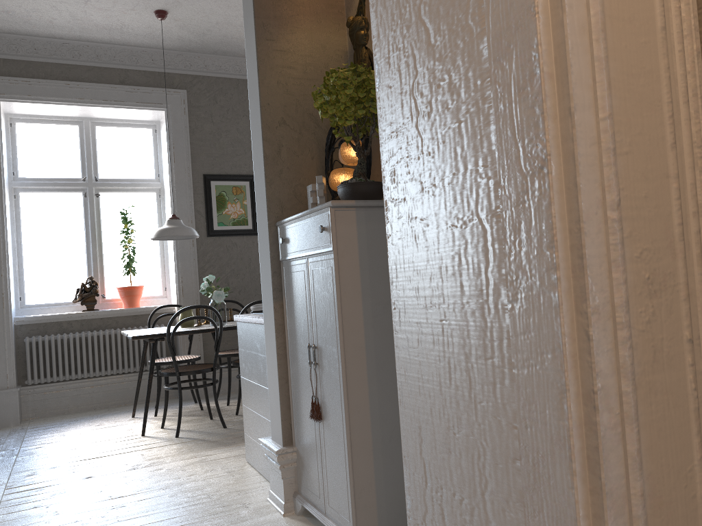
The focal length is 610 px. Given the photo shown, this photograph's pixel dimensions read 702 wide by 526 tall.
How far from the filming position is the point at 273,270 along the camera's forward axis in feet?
8.93

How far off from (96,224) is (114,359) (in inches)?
51.4

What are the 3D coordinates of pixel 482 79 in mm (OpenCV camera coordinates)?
(123, -214, 710)

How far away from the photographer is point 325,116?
2281mm

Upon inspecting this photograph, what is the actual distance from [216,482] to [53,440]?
1973 mm

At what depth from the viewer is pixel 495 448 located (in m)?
0.72

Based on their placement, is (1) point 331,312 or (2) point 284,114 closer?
(1) point 331,312

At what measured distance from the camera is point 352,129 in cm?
243

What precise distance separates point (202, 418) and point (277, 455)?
2423mm

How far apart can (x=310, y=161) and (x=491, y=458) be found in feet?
7.42

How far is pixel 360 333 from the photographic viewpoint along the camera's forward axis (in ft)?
7.16

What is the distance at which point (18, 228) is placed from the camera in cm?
556

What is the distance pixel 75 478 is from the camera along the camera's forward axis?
3.43 m

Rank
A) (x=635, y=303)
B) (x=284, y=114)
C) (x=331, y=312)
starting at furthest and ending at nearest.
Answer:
(x=284, y=114)
(x=331, y=312)
(x=635, y=303)

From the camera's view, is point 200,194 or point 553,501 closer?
point 553,501

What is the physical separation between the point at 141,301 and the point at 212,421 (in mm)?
1854

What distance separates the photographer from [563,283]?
62 centimetres

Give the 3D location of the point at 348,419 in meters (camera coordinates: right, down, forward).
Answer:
(-0.10, 0.55, 2.14)

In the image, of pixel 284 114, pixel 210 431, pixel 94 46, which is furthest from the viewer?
pixel 94 46

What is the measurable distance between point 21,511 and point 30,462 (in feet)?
3.38

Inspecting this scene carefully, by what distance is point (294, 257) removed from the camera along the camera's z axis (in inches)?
99.7

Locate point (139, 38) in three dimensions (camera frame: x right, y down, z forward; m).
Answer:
(-2.11, -2.00, 5.40)

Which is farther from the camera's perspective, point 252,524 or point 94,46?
point 94,46
